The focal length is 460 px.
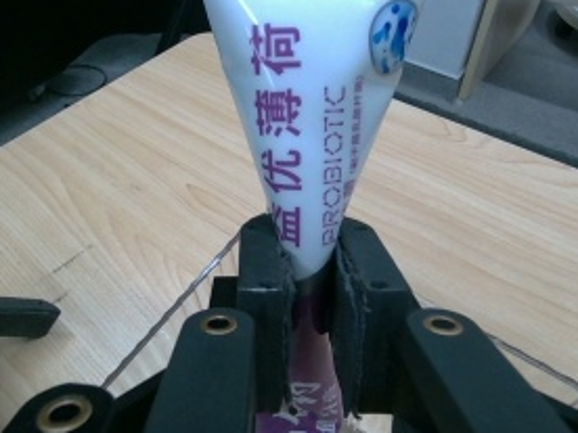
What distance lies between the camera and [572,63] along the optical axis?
4.893 feet

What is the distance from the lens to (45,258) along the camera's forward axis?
291mm

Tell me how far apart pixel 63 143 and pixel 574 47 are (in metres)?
1.707

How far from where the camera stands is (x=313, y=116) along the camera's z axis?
7.3cm

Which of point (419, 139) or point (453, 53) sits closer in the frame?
point (419, 139)

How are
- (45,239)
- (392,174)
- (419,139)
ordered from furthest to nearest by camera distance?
(419,139)
(392,174)
(45,239)

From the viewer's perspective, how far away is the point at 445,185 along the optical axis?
33.0 cm

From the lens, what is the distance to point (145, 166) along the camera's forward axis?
34.7 cm

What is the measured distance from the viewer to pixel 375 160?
348mm

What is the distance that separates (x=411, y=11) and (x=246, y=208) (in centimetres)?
25.5

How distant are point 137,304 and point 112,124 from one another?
0.185 meters

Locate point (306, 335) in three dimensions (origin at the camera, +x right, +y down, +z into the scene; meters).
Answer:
(0.004, 0.025, 0.094)

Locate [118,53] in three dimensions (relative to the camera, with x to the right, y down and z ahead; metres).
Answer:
(-0.630, -0.602, 1.649)

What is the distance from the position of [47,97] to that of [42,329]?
1.488 metres

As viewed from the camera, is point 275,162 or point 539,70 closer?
point 275,162

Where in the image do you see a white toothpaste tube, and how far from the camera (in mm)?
(313, 109), 72 mm

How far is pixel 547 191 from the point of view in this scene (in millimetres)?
324

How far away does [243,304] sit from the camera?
0.248ft
